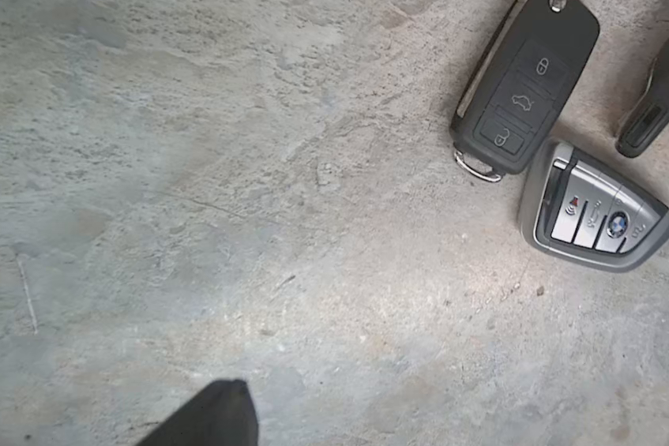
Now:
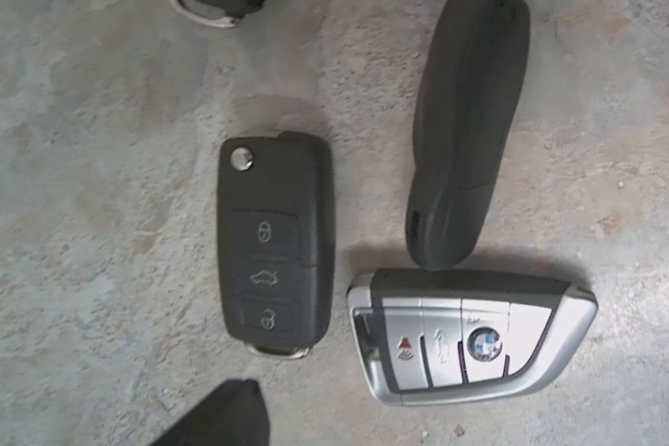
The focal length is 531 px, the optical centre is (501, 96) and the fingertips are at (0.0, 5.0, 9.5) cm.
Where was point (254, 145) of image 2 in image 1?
out of view
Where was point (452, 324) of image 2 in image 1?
[608, 201]
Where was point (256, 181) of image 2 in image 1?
[556, 24]
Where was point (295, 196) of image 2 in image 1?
[579, 52]
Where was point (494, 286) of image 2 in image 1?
[634, 186]
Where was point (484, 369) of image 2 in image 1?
[608, 242]
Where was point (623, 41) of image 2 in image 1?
out of view
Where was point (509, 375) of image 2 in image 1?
[618, 253]
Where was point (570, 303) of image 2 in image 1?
[668, 220]
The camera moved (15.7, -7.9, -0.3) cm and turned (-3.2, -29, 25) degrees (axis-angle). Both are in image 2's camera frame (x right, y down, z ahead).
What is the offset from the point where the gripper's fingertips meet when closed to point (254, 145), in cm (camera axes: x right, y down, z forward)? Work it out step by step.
Same point in image 1: out of view, so can't triangulate
Estimated depth ≈ 15.1 cm
Right of the camera = (x - centre x) × depth / focal length = (254 - 501) × 15.1 / 531 = -7.0 cm
Down from the camera = (y - centre y) × depth / focal length = (145 - 96) × 15.1 / 531 = 1.4 cm
Offset = (right, down, depth) - fingertips = (-7.0, 1.4, 15.1) - (0.0, 5.0, 9.5) = (-7.0, -3.6, 5.6) cm
Between the fingers? no
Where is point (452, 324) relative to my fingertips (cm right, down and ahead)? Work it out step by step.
Same point in image 1: (608, 201)
Lens distortion: small
Without the rotation = (608, 201) rotated by (3.2, 29, -25) degrees = (984, 56)
Disparity in x = 984 - 452 = 532 px
Pixels from centre = 984 - 501 = 483 px
Depth = (focal length × move right - pixels from centre × move ahead) / disparity = (531 × 15.7 - 483 × (-0.3)) / 532 = (8336.7 - (-144.9)) / 532 = 8481.6 / 532 = 15.9 cm
Right of the camera ≈ -1.4 cm
Down from the camera ≈ 6.4 cm
Offset = (right, down, depth) - fingertips = (-1.4, 6.4, 15.9) - (0.0, 5.0, 9.5) = (-1.4, 1.4, 6.4) cm
Between the fingers? no
